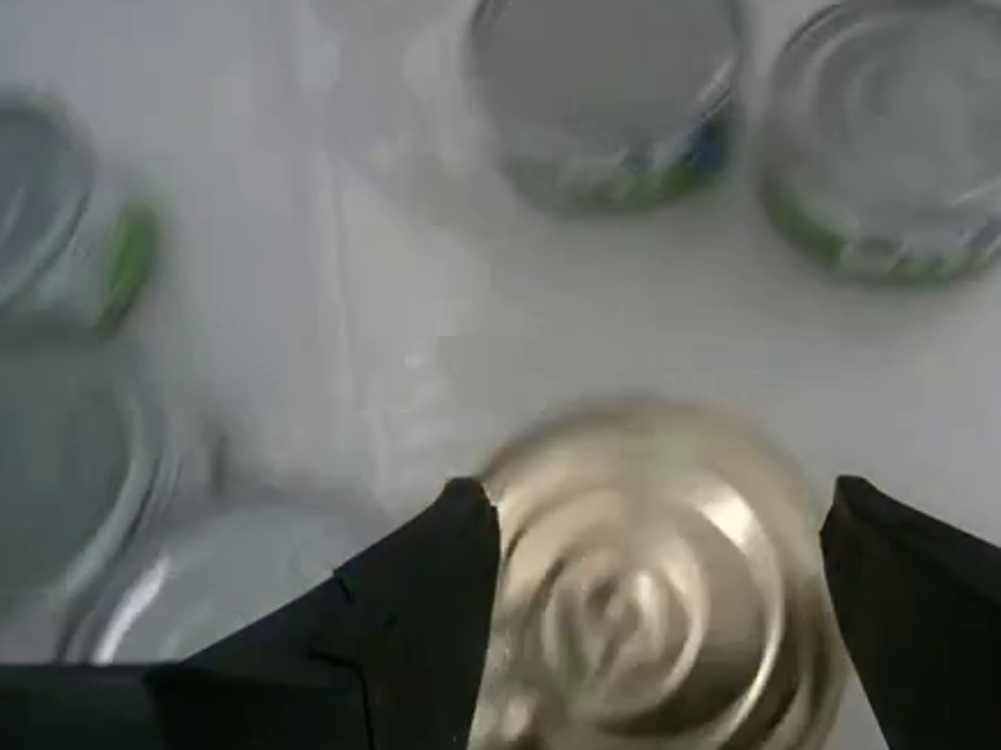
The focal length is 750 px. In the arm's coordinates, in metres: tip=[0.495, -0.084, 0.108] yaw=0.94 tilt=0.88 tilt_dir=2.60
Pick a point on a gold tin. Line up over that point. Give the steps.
Gold tin: at (652, 590)
Going straight down, the gripper lands at: (663, 597)
Offset right in the picture ≈ -0.002 m
Offset up in the picture ≈ 0.001 m
Picture right, in the arm's axes = (cos(yaw), sin(yaw)) = (cos(0.94), sin(0.94)) = (0.590, 0.808)
Picture up, in the arm's axes = (-sin(yaw), cos(yaw)) = (-0.808, 0.590)
Move = offset right × picture right + offset up × picture up = -0.002 × (0.590, 0.808) + 0.001 × (-0.808, 0.590) = (-0.002, -0.001) m
New position = tip + move = (0.495, -0.084) + (-0.002, -0.001) = (0.493, -0.085) m
Distance to move = √((-0.002)² + (-0.001)²) = 0.002 m
Lined up before the move (within 0.02 m)? 0.002 < 0.02, so yes
